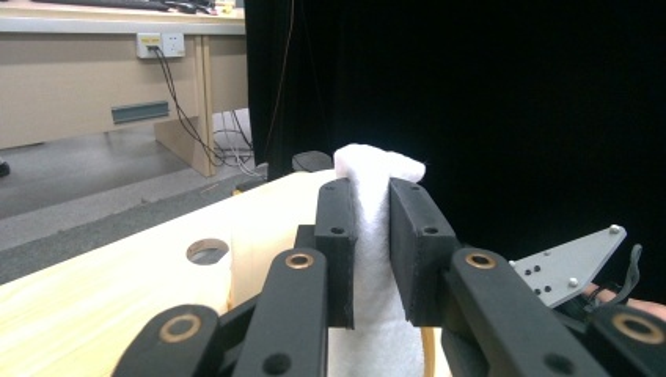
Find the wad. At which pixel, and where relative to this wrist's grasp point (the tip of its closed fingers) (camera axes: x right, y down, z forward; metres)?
(376, 252), offset (0.004, 0.012, -0.009)

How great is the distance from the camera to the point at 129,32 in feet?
3.96

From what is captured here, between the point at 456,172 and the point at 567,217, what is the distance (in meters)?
0.30

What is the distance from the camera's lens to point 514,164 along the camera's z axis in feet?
2.77

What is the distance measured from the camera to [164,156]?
187.5 cm

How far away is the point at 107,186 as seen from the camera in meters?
1.56

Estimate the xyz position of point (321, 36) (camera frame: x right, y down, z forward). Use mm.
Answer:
(-49, -608, 1360)

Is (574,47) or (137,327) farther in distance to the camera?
(574,47)

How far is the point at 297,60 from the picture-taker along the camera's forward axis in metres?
1.39

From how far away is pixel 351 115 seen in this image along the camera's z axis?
1.38 m

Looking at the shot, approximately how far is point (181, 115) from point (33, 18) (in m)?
0.55

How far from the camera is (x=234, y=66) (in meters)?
1.57

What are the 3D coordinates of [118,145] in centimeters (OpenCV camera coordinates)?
(-121.6, -24.6, 191.8)

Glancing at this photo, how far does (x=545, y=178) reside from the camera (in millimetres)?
796

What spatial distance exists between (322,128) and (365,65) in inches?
13.92

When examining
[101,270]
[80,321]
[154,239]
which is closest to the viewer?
[80,321]

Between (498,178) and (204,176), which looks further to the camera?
(204,176)

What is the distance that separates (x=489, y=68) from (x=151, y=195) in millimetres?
1438
